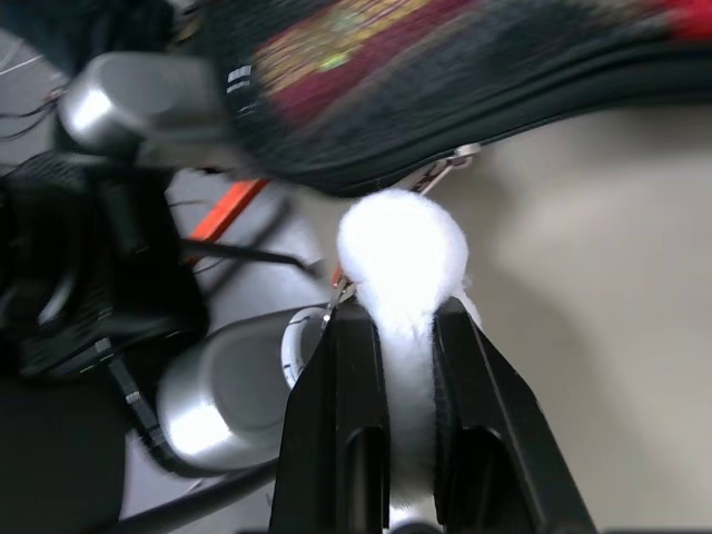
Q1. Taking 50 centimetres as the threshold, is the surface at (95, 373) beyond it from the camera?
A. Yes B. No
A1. B

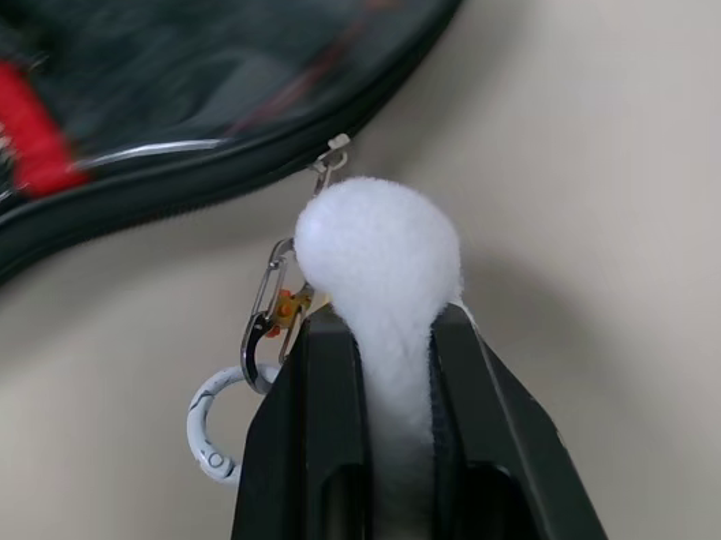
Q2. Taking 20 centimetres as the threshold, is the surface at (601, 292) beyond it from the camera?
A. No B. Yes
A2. A

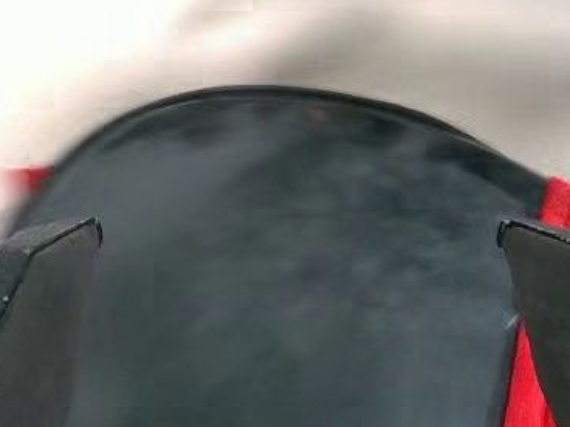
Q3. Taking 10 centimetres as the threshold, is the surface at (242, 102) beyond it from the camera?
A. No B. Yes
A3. B

